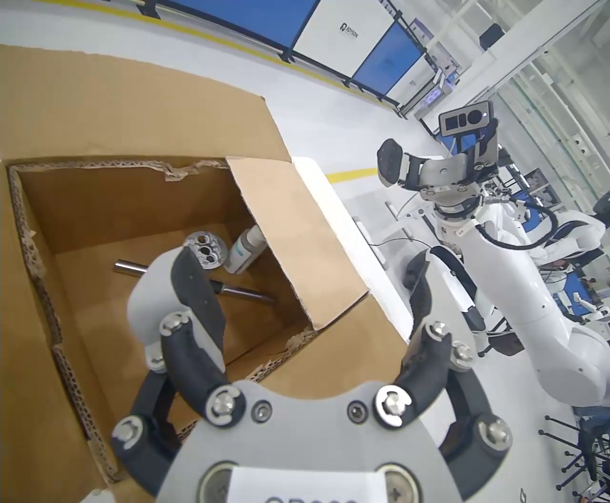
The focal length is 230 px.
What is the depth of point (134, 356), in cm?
26.0
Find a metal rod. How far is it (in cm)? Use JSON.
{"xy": [127, 267], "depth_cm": 28.4}
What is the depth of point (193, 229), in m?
0.370
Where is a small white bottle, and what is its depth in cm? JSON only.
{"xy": [250, 243], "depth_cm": 30.9}
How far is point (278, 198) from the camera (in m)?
0.298
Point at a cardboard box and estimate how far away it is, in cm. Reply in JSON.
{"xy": [121, 157], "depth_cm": 20.0}
